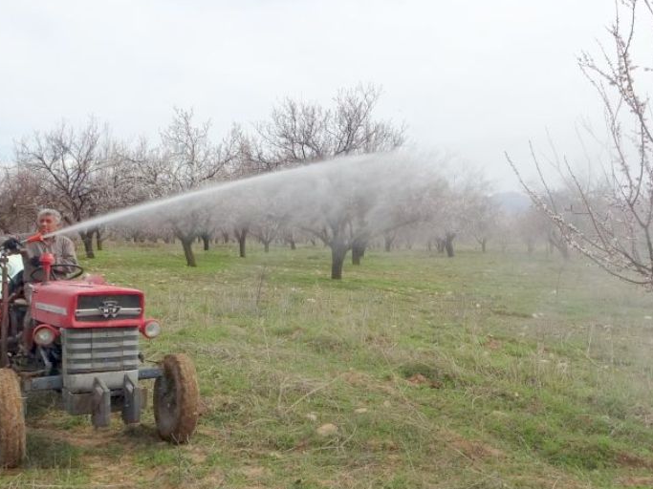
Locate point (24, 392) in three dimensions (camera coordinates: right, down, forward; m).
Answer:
(-2.13, 1.04, 5.01)

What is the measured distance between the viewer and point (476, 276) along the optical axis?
1117 inches

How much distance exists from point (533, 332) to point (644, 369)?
2654mm

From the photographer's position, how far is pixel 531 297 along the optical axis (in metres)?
19.0

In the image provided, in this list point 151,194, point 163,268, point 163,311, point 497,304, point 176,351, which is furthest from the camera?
point 151,194

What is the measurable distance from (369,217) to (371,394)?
677 inches

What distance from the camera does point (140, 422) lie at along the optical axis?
542cm

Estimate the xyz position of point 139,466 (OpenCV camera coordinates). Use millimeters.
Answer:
(-1287, 1527, 4891)

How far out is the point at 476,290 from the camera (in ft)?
67.6

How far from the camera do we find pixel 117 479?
4641mm

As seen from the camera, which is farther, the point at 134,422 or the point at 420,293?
the point at 420,293

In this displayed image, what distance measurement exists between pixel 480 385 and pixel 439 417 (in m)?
1.10

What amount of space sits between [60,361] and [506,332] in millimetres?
7655

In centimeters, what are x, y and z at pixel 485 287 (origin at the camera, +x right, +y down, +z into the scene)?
(493, 135, 2221)

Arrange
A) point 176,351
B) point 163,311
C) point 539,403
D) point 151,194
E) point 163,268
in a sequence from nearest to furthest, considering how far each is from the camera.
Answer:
point 539,403, point 176,351, point 163,311, point 163,268, point 151,194

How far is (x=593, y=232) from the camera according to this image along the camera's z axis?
750 cm

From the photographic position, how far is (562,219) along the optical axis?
5819mm

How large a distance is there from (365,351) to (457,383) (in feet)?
4.91

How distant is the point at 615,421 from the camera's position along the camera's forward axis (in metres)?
6.06

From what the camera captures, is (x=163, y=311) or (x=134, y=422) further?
(x=163, y=311)

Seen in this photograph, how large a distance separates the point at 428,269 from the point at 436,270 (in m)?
0.67

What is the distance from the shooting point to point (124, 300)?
199 inches

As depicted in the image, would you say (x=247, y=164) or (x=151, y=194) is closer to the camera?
(x=247, y=164)
